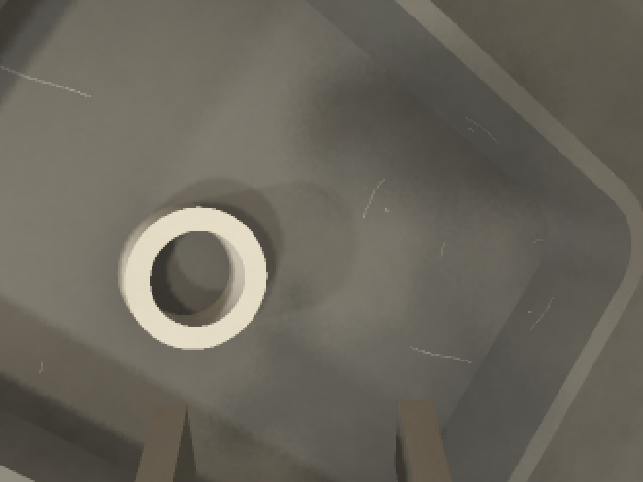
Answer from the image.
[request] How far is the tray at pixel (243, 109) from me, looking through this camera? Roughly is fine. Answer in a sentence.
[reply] The camera is separated from the tray at pixel (243, 109) by 0.25 m.
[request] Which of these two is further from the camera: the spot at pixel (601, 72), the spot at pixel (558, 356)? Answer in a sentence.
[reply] When the spot at pixel (601, 72) and the spot at pixel (558, 356) are compared by camera distance, the farther is the spot at pixel (601, 72).
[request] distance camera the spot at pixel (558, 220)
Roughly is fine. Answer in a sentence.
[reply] Relative to the camera, the spot at pixel (558, 220) sits at a depth of 0.30 m.
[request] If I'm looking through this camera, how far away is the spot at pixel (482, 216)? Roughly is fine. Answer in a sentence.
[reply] From the lens, the spot at pixel (482, 216) is about 0.30 m away.
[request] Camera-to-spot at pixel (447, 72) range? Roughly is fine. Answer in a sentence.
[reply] The depth of the spot at pixel (447, 72) is 0.25 m.
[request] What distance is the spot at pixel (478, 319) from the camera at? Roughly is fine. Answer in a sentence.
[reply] The estimated depth of the spot at pixel (478, 319) from the camera is 0.30 m.
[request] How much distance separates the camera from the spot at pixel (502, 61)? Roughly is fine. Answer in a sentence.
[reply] The image puts the spot at pixel (502, 61) at a depth of 0.30 m.
